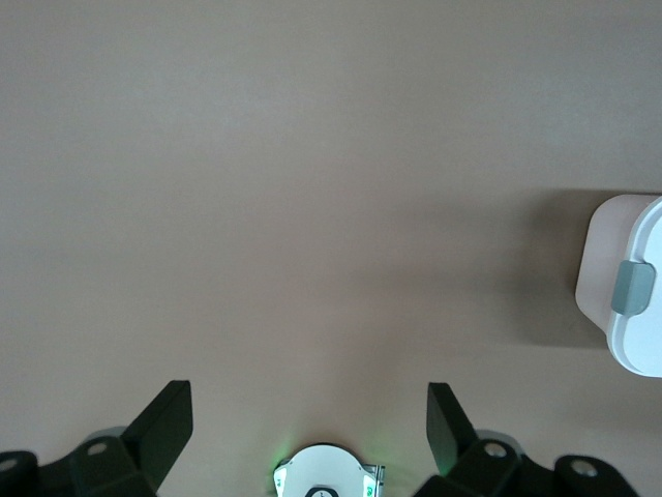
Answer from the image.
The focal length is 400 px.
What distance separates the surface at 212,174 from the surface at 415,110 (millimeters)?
318 mm

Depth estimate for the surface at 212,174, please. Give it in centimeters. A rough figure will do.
61 cm

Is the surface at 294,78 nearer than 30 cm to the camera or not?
no

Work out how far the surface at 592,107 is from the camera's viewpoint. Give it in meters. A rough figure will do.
0.57 m

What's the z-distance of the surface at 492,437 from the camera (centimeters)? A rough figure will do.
11 cm

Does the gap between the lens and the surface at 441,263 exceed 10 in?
yes

